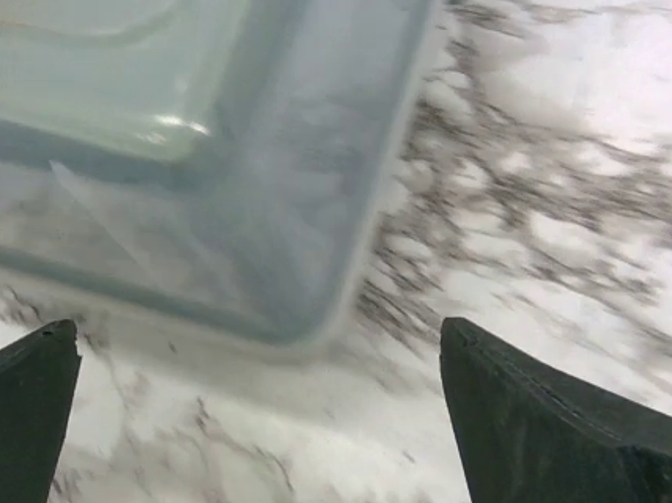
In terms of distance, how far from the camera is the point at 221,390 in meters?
0.306

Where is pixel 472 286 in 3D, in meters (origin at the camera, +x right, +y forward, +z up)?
(0.067, 0.312, -0.018)

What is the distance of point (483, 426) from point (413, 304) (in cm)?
19.3

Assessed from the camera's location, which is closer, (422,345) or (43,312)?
(422,345)

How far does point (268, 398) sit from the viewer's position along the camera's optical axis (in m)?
0.303

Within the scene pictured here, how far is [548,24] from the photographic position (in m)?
0.361

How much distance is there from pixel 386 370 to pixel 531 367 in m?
0.195

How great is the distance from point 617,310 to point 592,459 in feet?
0.802

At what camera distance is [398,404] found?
296mm

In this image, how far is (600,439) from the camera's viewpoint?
0.079m

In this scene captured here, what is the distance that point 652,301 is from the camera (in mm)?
302

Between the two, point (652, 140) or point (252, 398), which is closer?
point (252, 398)

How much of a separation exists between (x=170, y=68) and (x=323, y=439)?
21.1 centimetres

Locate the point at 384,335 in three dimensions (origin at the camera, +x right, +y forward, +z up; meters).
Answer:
(0.024, 0.308, -0.042)

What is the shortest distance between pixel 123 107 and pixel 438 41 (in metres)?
0.273

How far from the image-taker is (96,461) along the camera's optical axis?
0.300 metres

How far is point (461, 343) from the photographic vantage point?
135 mm

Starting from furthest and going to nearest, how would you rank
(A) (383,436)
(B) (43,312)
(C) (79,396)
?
(B) (43,312) > (C) (79,396) > (A) (383,436)

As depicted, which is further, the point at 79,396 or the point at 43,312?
the point at 43,312

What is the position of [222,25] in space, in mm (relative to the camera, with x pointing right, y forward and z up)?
(-25, 132, 49)

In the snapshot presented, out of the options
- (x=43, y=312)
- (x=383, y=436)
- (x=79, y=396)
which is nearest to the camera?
(x=383, y=436)

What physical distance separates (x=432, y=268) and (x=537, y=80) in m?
0.123

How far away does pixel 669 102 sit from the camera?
0.336 meters
